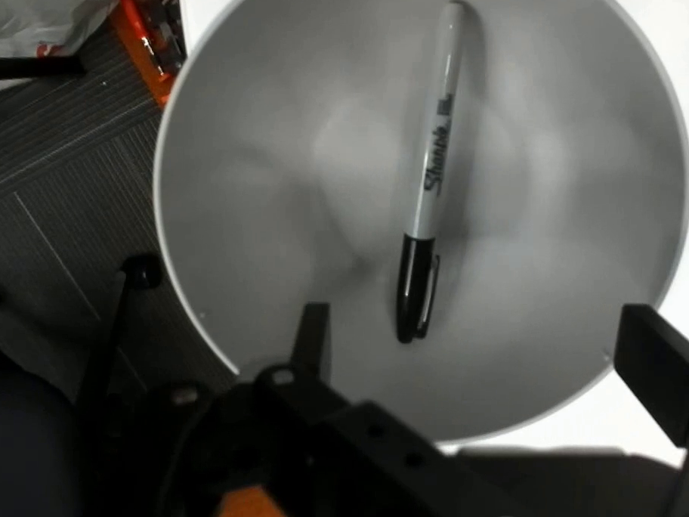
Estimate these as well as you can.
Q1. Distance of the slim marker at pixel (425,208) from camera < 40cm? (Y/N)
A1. Y

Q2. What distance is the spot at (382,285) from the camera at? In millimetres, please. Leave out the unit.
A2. 253

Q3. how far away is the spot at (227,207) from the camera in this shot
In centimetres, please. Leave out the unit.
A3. 20.5

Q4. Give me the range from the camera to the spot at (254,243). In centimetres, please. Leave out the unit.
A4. 21.9

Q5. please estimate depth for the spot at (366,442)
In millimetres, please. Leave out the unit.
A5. 89

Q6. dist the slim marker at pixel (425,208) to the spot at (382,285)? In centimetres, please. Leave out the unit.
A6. 4.3

